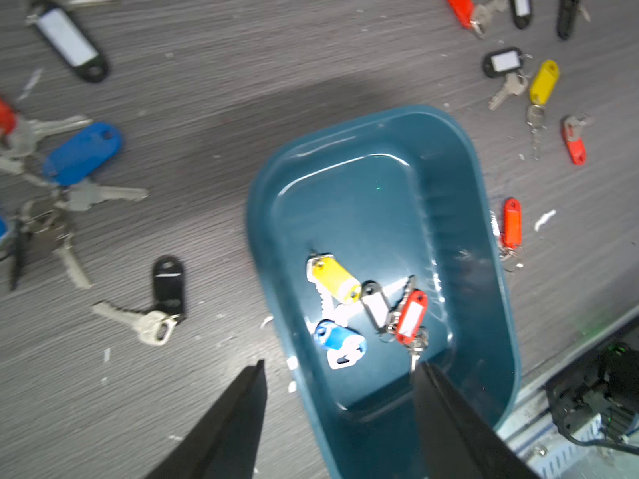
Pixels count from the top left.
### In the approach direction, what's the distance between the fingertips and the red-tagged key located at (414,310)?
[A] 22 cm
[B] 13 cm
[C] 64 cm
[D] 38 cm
B

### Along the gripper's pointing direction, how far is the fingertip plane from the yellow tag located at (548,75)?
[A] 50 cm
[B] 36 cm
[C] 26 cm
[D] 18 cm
C

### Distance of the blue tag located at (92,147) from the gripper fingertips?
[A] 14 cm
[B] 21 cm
B

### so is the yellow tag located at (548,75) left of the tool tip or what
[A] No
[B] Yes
A

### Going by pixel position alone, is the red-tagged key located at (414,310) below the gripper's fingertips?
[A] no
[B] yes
A

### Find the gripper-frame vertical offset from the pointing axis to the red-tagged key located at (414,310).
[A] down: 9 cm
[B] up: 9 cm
A

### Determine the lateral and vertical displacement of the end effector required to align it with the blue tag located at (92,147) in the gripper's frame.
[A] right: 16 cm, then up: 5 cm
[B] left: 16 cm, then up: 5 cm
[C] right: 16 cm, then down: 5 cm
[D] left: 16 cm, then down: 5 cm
B

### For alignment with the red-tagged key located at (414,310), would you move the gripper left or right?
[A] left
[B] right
B

